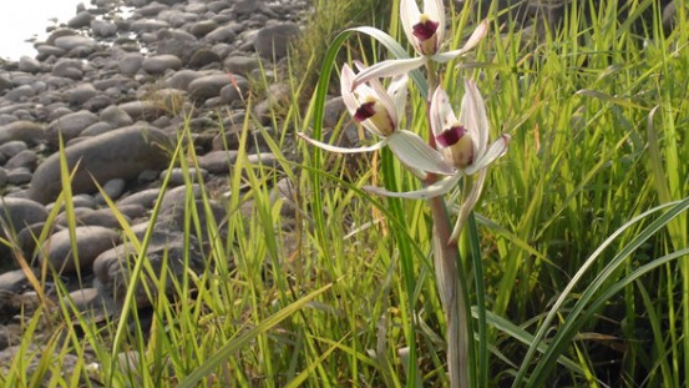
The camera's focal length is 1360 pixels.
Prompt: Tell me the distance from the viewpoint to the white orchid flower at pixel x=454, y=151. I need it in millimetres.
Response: About 534 millimetres.

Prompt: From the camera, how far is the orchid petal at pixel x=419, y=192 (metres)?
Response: About 0.524 metres.

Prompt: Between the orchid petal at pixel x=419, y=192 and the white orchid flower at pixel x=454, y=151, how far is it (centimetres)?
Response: About 2.3 centimetres.

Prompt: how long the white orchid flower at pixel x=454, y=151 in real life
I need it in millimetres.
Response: About 61 millimetres.

